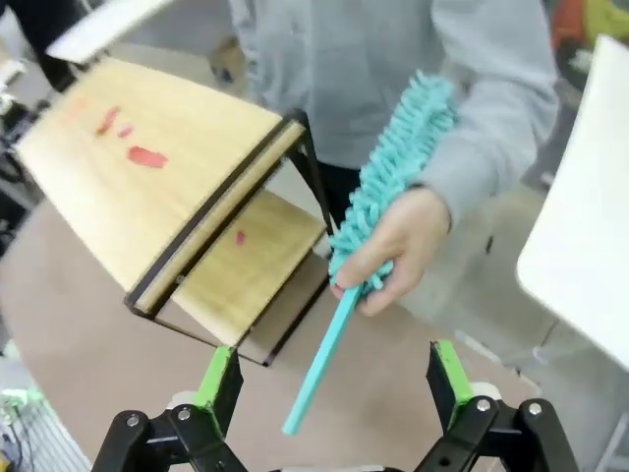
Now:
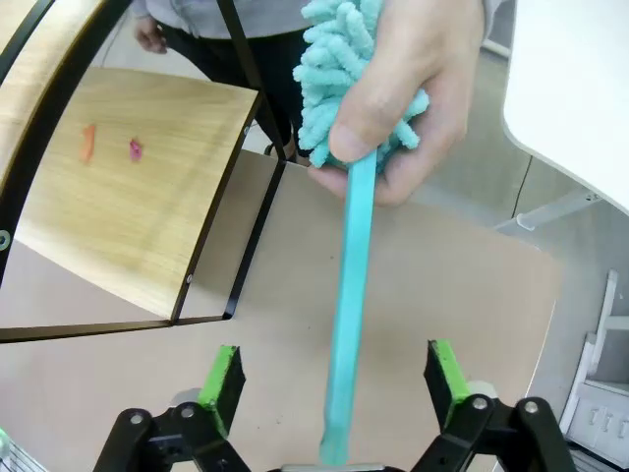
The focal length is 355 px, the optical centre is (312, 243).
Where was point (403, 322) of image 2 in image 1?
[391, 404]
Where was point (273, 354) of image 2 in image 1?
[290, 401]
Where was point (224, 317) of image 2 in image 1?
[263, 364]
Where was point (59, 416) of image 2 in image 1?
[105, 397]
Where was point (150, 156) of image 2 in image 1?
[249, 246]
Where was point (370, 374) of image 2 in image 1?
[355, 435]
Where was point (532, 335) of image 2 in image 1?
hidden
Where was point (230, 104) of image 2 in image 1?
[307, 228]
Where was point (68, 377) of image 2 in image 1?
[126, 371]
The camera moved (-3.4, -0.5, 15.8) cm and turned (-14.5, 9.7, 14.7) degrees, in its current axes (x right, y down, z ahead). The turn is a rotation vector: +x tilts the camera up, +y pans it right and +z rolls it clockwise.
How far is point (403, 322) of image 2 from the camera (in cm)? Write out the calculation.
Same point in image 1: (391, 404)
Lens distortion: too large to triangulate
Estimated depth: about 40.2 cm
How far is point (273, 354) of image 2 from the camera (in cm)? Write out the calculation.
Same point in image 1: (290, 401)
Lens distortion: too large to triangulate
Estimated depth: about 40.4 cm
